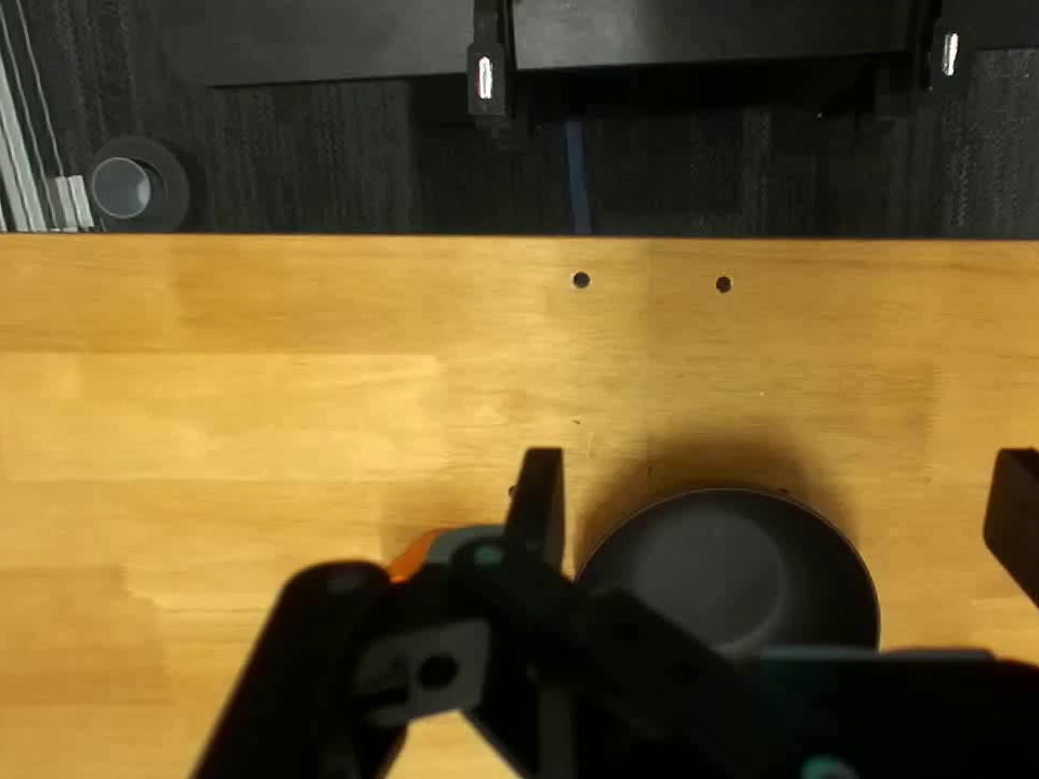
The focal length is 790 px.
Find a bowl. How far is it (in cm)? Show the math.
Pixel: (727, 573)
Endpoints: (581, 570), (867, 570)
Size in the image = 867 − 581 = 286 px
Actual size ≈ 16.0 cm
Depth = focal length × actual size / size in the image = 790 × 16.0 / 286 = 44.2 cm
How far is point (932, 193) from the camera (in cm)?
116.1
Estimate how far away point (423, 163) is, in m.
1.162
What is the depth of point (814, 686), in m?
0.088
